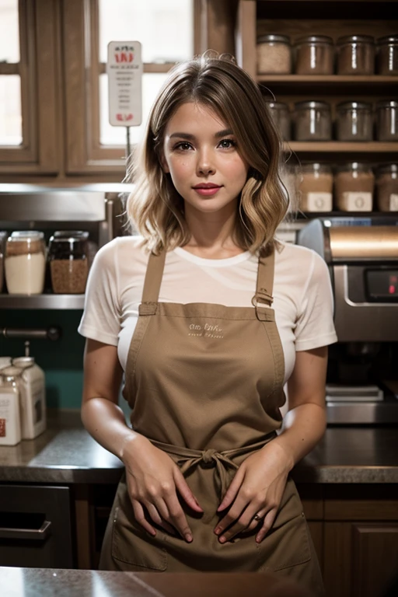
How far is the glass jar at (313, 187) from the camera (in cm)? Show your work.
Endpoints: (315, 163), (315, 212)
Physical size ≈ 15.1 cm
Apparent size = 212 − 163 = 49 px
Focal length ≈ 640 px
Distance from the camera = focal length × physical size / apparent size = 640 × 15.1 / 49 = 197.2 cm
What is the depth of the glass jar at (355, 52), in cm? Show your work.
Endpoints: (355, 35), (355, 75)
Physical size ≈ 12.0 cm
Apparent size = 75 − 35 = 40 px
Distance from the camera = focal length × physical size / apparent size = 640 × 12.0 / 40 = 192.0 cm
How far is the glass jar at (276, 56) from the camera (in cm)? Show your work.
Endpoints: (274, 34), (274, 74)
Physical size ≈ 12.0 cm
Apparent size = 74 − 34 = 40 px
Distance from the camera = focal length × physical size / apparent size = 640 × 12.0 / 40 = 192.0 cm
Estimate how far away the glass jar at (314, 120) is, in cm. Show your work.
Endpoints: (312, 100), (312, 141)
Physical size ≈ 12.3 cm
Apparent size = 141 − 100 = 41 px
Distance from the camera = focal length × physical size / apparent size = 640 × 12.3 / 41 = 192.0 cm
